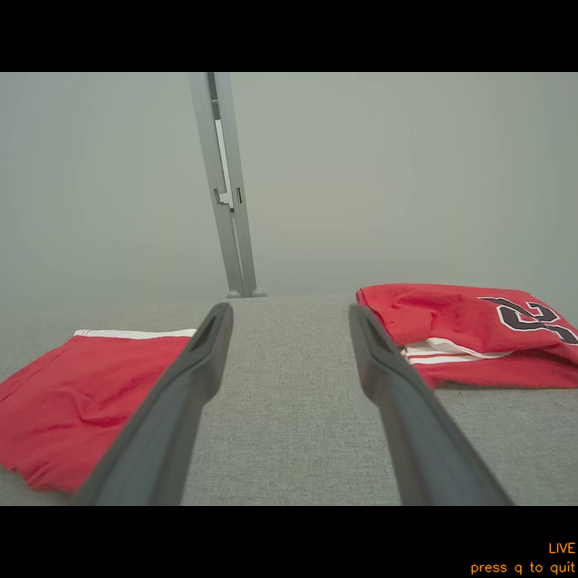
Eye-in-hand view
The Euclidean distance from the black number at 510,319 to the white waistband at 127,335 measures 40.8 cm.
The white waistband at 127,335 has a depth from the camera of 33.0 cm.
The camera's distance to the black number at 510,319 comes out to 30.8 cm.
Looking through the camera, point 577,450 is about 21.9 cm away.
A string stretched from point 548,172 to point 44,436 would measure 92.8 cm.
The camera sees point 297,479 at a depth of 21.1 cm.
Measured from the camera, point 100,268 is 78.7 cm away.
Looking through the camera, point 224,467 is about 22.1 cm away.
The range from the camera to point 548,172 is 63.8 cm.
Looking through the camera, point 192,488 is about 20.8 cm away.
